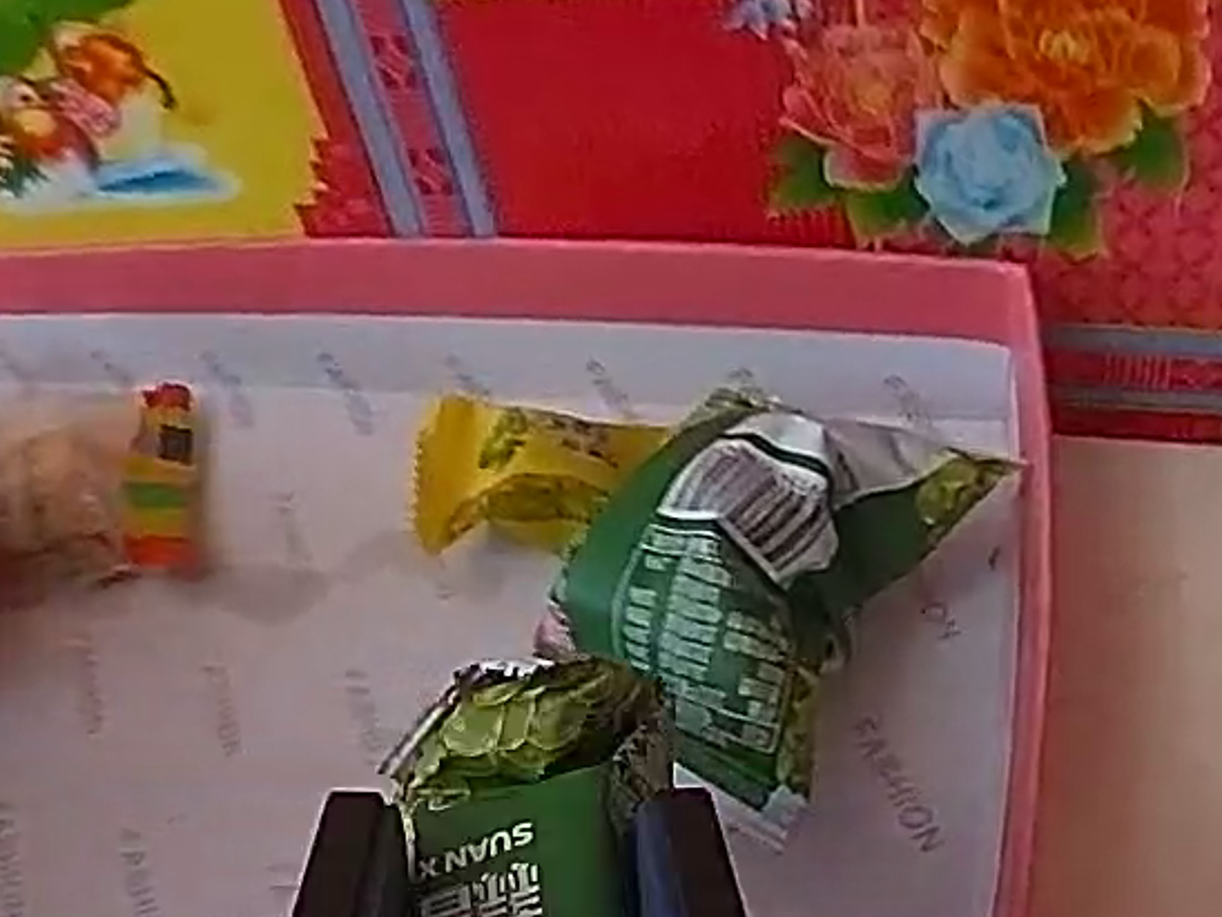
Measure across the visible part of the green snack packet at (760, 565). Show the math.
True size ≈ 3.5 cm
Opposite edges: (624, 480), (852, 624)
Apparent size = sqrt((852 - 624)^2 + (624 - 480)^2) = 270 px
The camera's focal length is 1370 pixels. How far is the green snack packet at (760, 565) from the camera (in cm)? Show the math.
Depth = focal length * true size / apparent size = 1370 * 3.5 / 270 = 17.8 cm
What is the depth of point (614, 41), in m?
0.197
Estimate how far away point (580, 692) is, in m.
0.128
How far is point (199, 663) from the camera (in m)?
0.220
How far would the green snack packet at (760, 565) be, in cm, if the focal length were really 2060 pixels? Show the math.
Depth = focal length * true size / apparent size = 2060 * 3.5 / 270 = 26.7 cm
